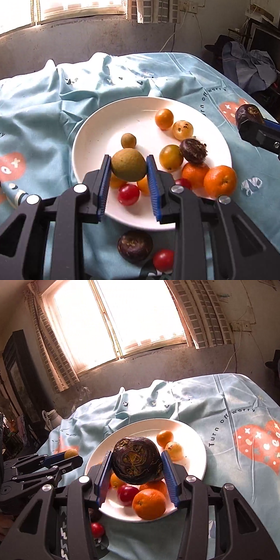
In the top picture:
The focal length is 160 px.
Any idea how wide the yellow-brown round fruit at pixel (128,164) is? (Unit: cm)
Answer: about 2.6 cm
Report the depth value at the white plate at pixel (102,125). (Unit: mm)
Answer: about 285 mm
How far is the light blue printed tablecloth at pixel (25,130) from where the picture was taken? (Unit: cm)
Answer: about 24.9 cm
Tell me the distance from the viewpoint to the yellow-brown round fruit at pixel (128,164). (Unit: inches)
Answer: about 4.2 in
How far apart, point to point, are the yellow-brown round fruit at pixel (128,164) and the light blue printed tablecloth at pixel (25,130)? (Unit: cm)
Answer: about 23.8 cm
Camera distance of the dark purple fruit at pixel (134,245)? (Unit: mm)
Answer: about 138 mm
